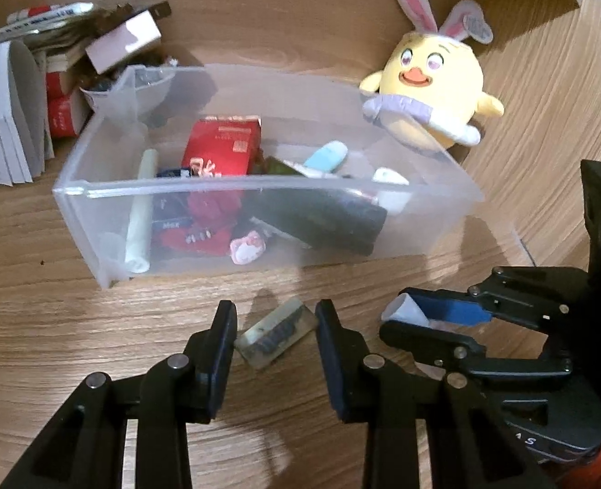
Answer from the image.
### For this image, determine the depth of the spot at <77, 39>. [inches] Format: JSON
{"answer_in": 5.4}

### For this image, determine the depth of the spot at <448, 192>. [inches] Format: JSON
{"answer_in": 6.3}

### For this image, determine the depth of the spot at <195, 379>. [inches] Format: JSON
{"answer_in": 2.8}

